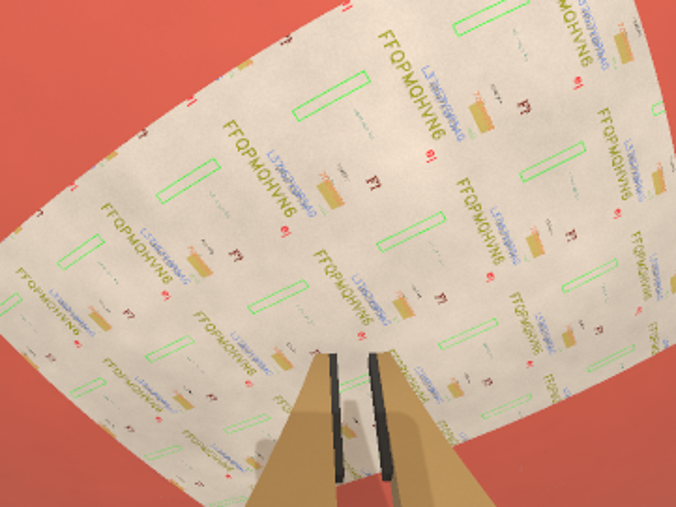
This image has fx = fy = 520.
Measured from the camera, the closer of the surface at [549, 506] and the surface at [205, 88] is the surface at [205, 88].
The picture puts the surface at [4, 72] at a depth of six inches.
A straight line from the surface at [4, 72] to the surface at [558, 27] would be seven inches long.
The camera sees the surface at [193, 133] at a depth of six inches.
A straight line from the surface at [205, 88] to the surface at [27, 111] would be three inches long.
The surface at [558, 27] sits six inches from the camera.
